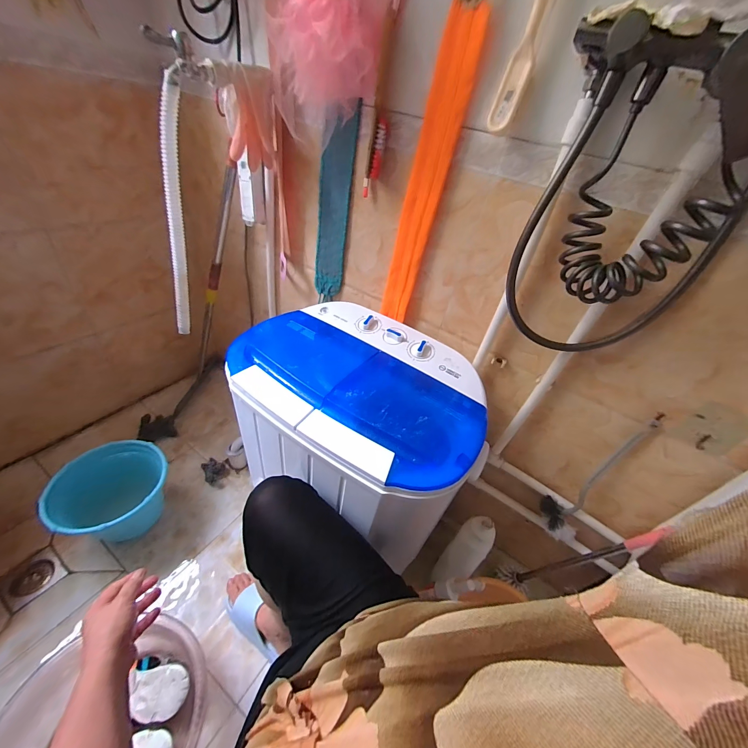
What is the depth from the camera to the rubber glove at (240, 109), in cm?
61.2
